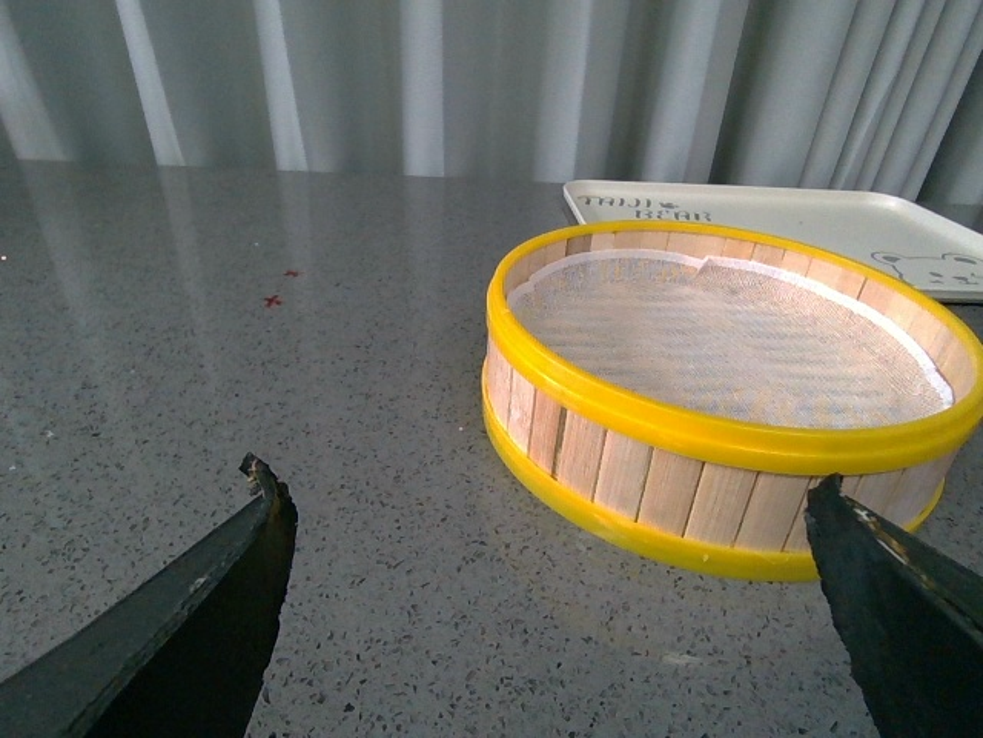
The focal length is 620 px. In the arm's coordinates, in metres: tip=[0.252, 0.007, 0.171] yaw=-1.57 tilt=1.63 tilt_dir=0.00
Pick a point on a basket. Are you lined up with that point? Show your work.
Basket: pixel (687, 485)
Going straight down, the gripper lands: below the image
Gap right in the image ~ 0.063 m
Gap up in the image ~ 0.096 m
Image right, in the arm's axes = (cos(yaw), sin(yaw)) = (cos(-1.57), sin(-1.57)) = (0.001, -1.000)
Image up, in the arm's axes = (-sin(yaw), cos(yaw)) = (1.000, 0.001)
Move = gap right * image right + gap up * image up = 0.063 * (0.001, -1.000) + 0.096 * (1.000, 0.001) = (0.096, -0.063) m
New position = tip + move = (0.252, 0.007) + (0.096, -0.063) = (0.348, -0.056) m
Length of the move = sqrt(0.096**2 + (-0.063)**2) = 0.115 m
Lined up (within 0.02 m)? 0.115 >= 0.02, so no
